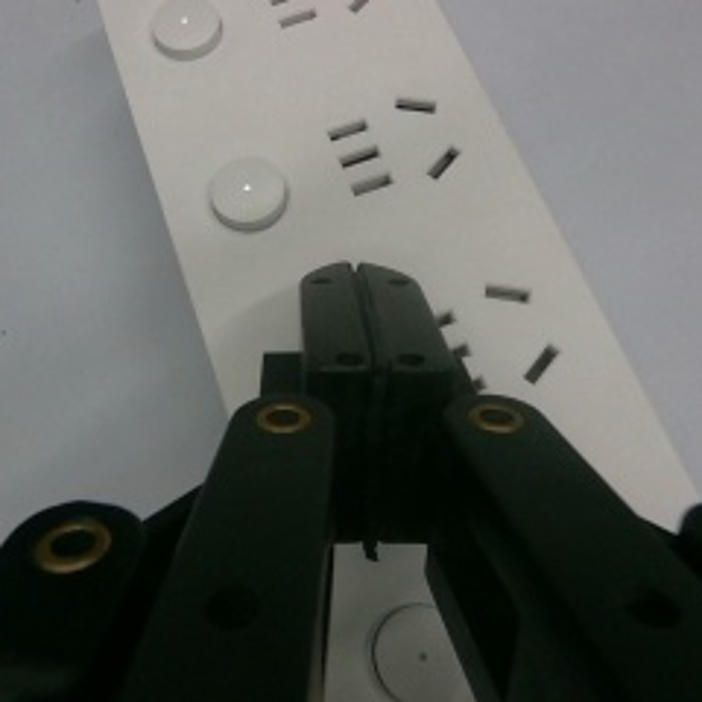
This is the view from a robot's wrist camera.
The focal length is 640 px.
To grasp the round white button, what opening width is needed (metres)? 0.015 m.
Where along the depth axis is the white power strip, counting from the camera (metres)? 0.122 m.
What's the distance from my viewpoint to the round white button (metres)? 0.121 m.
